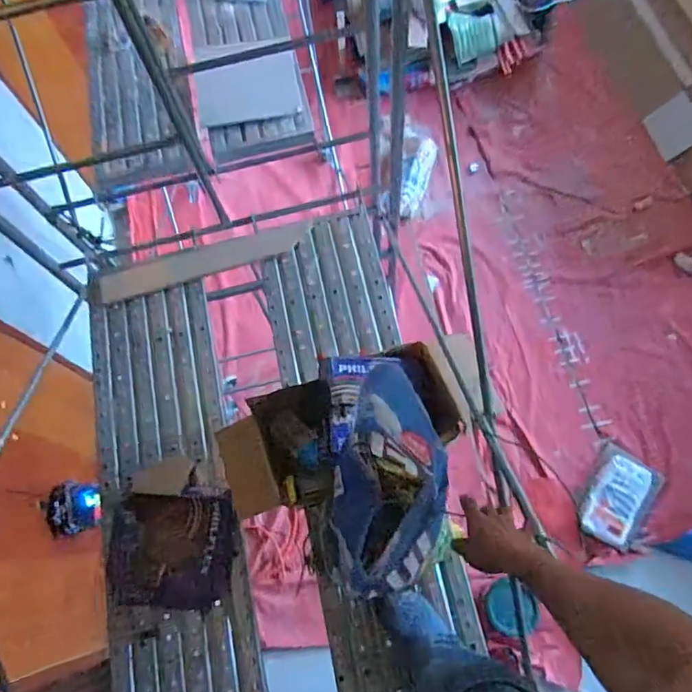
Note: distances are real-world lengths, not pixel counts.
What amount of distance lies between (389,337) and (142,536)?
34.56 inches

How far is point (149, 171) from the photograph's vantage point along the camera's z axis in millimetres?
2009

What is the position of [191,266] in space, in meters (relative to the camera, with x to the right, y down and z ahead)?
(-0.536, -0.277, 1.840)

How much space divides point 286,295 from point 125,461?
67.6cm

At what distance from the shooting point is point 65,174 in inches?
79.90

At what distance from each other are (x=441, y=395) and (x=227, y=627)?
0.796 meters

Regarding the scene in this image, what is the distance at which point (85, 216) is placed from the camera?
6.934 feet

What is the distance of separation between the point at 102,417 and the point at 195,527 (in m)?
0.452

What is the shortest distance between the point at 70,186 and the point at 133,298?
2.158 feet

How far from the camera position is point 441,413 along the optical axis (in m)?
1.354

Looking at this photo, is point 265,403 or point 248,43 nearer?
point 265,403

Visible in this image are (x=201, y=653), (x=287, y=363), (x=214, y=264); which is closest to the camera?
(x=201, y=653)

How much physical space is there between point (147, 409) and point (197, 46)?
1679mm

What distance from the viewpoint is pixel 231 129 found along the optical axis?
6.688 feet

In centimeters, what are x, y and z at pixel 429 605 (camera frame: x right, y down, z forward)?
(20.3, 63.2, 129.2)

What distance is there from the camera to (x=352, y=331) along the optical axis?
1.629 m

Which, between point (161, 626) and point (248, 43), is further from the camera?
point (248, 43)

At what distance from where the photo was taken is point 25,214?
192.8 cm

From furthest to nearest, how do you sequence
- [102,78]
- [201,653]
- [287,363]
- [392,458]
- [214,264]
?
1. [102,78]
2. [214,264]
3. [287,363]
4. [201,653]
5. [392,458]

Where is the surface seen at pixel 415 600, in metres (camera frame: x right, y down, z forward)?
(0.167, 0.611, 1.274)

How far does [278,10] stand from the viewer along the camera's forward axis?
2.343 metres

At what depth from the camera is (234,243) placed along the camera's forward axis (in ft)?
5.988

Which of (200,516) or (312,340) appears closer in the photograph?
(200,516)
